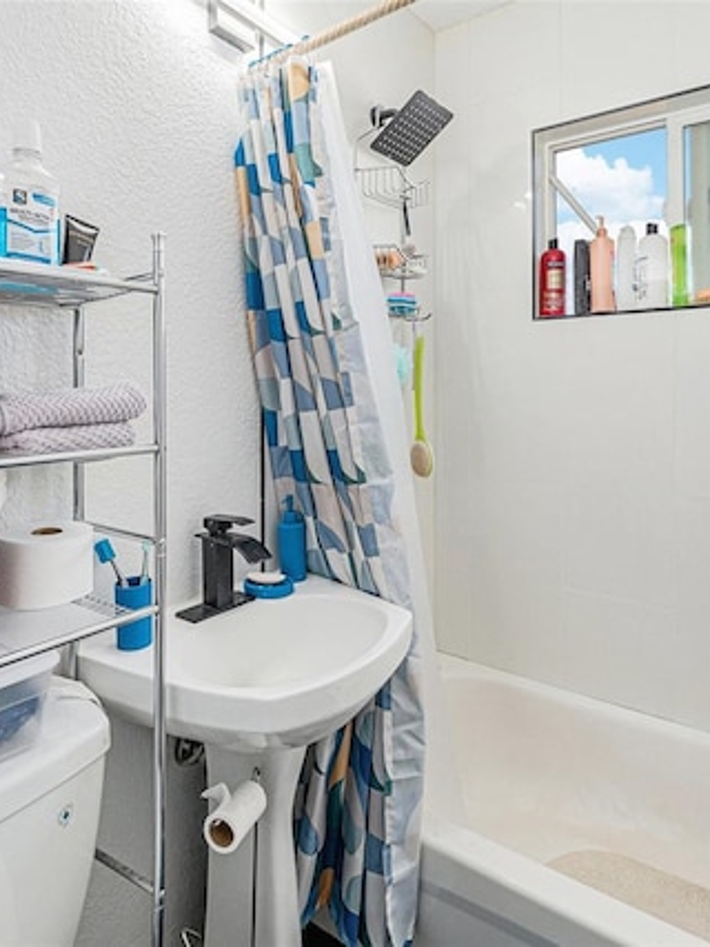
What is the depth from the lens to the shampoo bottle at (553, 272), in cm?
190.6
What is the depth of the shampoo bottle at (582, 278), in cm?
188.6
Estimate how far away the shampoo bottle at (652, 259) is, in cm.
176.9
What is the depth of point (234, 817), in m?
1.098
